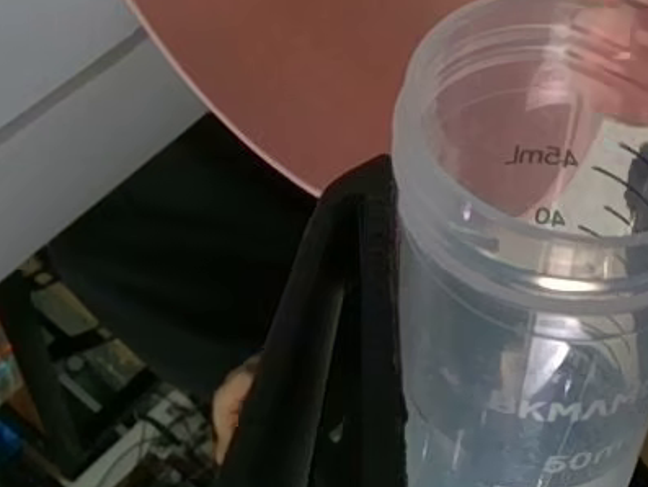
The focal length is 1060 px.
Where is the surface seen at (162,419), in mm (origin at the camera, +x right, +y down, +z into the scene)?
(-418, 466, 2876)

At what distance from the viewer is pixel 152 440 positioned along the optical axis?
9.348 feet

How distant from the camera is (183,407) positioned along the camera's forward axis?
2.879 m

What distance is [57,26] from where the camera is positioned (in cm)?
41.0

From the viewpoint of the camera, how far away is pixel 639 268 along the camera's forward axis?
0.092m

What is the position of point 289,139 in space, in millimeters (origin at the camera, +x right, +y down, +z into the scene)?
(-8, -28, 287)

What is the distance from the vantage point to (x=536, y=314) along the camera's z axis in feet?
0.317

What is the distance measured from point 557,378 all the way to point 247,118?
197 mm

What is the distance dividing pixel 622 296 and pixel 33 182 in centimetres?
40.5

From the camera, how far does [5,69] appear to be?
15.86 inches

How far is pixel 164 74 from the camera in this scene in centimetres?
50.7

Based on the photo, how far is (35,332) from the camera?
1.247m

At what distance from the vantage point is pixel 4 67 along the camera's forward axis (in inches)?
15.79

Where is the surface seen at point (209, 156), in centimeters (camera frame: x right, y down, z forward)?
(-10.7, -8.5, 103.9)

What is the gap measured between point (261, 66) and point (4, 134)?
175 millimetres
